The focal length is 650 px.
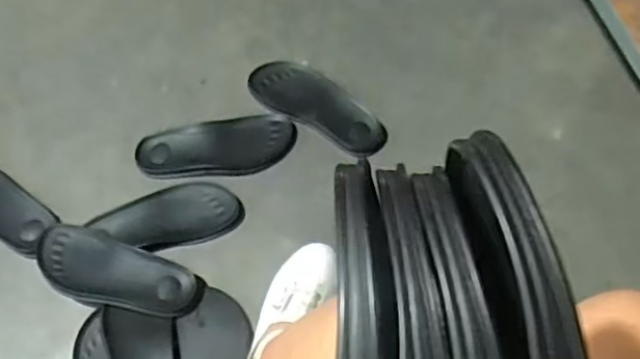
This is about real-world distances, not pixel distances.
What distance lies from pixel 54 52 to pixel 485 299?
104.7 cm

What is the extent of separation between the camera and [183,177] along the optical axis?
963 millimetres

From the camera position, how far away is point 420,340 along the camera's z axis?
21.6 cm

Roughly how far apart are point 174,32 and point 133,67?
0.094 meters

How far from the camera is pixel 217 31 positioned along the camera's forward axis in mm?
1090

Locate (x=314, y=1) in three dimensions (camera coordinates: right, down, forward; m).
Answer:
(-0.010, -0.299, 1.098)

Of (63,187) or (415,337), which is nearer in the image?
(415,337)

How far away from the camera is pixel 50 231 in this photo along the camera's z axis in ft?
2.939

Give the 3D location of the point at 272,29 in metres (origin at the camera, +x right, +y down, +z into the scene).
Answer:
(-0.078, -0.247, 1.079)

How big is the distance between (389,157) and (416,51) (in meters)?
0.201

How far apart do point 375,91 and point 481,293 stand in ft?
2.774

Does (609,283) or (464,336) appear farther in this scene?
(609,283)

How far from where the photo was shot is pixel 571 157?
949 millimetres

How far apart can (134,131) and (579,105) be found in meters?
0.679

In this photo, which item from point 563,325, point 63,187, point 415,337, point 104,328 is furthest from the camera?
point 63,187

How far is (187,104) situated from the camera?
102.8 cm

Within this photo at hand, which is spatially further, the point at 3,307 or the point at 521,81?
the point at 521,81

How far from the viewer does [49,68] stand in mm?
1076

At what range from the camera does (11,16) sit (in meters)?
1.132

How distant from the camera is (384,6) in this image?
109.2cm

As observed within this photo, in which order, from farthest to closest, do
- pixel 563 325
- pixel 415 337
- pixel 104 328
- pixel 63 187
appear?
pixel 63 187 > pixel 104 328 > pixel 415 337 > pixel 563 325

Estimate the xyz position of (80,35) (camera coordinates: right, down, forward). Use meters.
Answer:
(-0.409, -0.246, 1.117)

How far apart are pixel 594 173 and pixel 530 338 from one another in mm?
809
